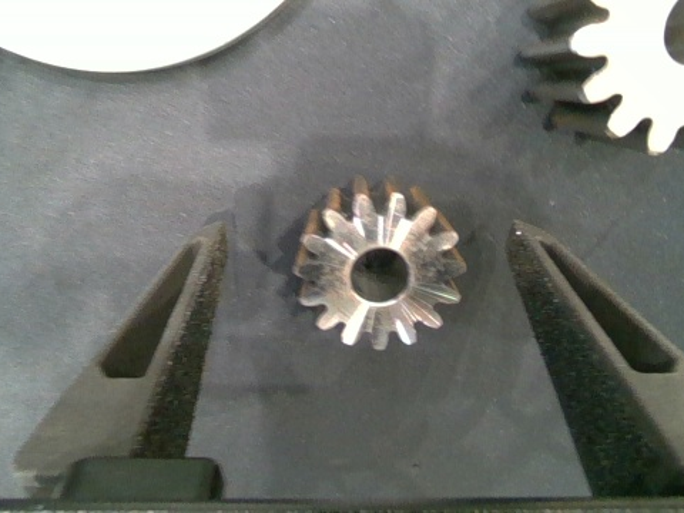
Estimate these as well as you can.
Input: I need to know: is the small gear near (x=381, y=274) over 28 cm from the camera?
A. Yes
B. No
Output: B. No
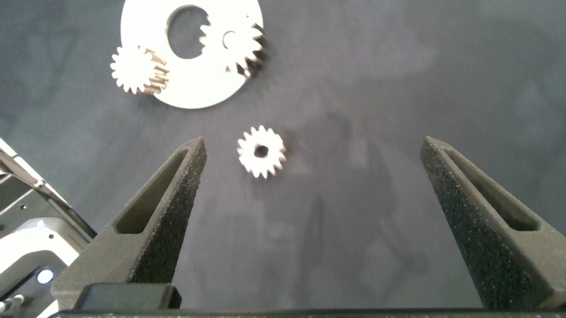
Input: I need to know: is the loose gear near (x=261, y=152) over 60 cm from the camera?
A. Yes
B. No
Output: B. No
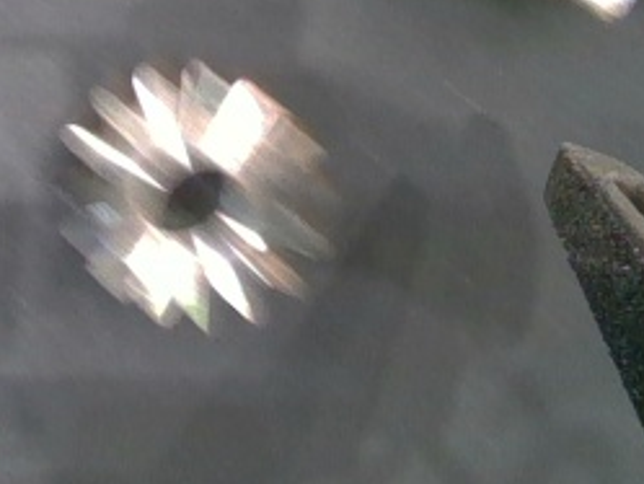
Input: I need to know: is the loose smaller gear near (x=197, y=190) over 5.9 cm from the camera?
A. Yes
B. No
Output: A. Yes
